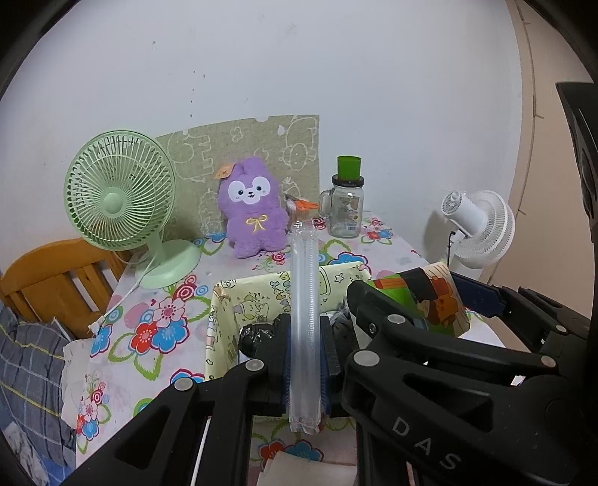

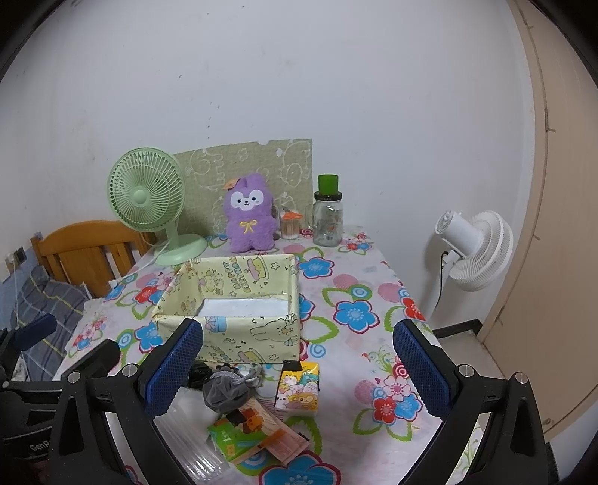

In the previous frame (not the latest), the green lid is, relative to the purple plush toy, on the right.
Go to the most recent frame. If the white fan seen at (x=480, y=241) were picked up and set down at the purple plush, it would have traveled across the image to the left.
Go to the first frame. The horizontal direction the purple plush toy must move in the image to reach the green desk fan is left.
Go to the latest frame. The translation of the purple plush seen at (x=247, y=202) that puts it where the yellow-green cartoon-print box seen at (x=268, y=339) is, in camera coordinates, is 9.5 cm right, 24.3 cm down and 31.8 cm back.
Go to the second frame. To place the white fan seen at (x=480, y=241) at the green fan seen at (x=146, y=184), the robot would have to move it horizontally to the left in the image.
